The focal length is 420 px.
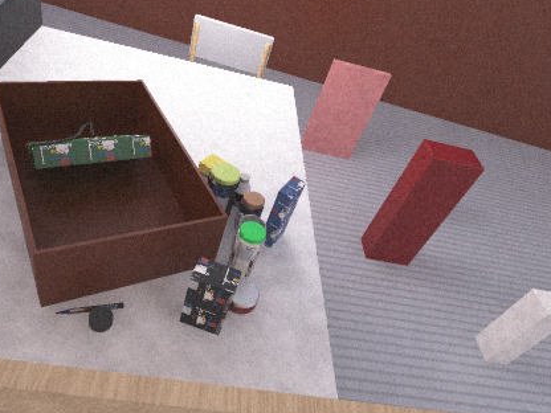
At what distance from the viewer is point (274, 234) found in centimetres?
111.9

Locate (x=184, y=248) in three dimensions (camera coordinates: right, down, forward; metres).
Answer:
(-0.206, 0.095, 0.947)

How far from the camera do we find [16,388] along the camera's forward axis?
0.279 m

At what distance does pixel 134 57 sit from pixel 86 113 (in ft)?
1.886

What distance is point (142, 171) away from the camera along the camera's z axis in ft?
4.023

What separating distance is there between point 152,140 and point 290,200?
0.497 metres

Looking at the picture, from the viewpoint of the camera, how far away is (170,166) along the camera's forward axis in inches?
46.32

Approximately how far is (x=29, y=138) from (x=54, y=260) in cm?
59.6

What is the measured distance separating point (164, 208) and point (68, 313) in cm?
39.3

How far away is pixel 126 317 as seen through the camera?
88.0 cm

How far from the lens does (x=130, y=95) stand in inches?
50.43

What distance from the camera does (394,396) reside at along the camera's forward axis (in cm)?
188.6

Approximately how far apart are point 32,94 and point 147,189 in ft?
1.311

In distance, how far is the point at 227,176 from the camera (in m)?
1.090

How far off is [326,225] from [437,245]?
2.482 feet

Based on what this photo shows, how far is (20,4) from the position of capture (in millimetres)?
1472

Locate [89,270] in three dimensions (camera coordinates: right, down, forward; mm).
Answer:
(-379, 131, 835)

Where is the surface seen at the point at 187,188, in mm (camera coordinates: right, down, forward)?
(-231, -46, 1099)
